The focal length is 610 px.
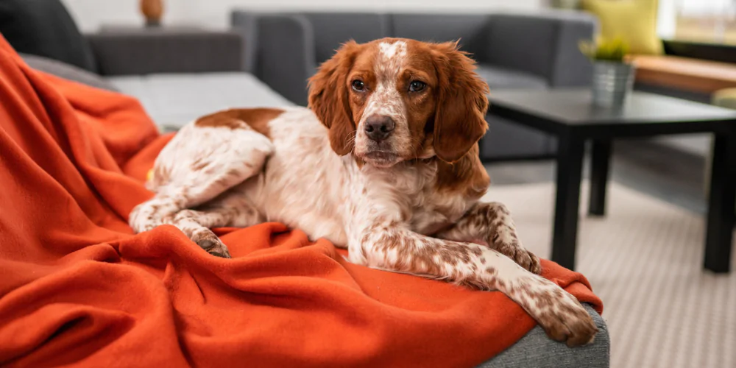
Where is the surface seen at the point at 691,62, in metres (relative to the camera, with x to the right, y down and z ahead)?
(2.90, -1.09, 5.50)

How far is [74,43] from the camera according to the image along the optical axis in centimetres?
330

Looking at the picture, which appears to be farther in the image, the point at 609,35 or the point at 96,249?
the point at 609,35

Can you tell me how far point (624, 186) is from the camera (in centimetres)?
426

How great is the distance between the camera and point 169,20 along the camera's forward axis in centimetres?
528

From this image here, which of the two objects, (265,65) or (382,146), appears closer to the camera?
(382,146)

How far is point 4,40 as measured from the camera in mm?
1956

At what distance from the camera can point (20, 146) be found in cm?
161

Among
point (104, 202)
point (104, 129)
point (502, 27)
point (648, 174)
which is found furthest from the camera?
point (502, 27)

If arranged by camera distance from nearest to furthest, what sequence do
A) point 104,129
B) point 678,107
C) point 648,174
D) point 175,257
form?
point 175,257 → point 104,129 → point 678,107 → point 648,174

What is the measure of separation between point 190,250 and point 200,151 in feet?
1.88

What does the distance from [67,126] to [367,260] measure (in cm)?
100

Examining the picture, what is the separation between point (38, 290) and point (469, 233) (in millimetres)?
1036

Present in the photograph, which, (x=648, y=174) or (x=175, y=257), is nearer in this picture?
(x=175, y=257)

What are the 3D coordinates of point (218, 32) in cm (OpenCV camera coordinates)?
(-97, -98, 399)

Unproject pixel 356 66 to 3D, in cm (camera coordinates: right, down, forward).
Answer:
(-3, -30, 154)

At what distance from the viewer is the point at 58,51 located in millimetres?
3121

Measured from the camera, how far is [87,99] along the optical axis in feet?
7.16

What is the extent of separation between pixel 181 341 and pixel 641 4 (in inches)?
226

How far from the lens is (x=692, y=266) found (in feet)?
9.57

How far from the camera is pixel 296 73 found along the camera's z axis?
181 inches

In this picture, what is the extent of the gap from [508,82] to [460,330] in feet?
12.6

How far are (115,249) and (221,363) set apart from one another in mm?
495
